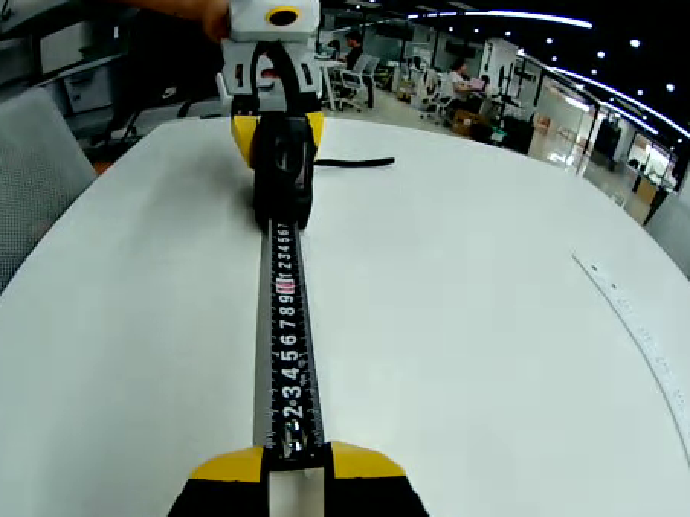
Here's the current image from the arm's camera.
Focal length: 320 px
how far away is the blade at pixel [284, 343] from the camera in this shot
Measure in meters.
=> approx. 0.155 meters
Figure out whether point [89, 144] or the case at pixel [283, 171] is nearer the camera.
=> the case at pixel [283, 171]
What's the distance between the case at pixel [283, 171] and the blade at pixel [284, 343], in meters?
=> approx. 0.130 meters
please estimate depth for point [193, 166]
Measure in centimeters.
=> approx. 34.7 centimeters
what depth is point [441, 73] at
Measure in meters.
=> approx. 4.329 meters
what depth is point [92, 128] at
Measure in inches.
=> approx. 33.7 inches
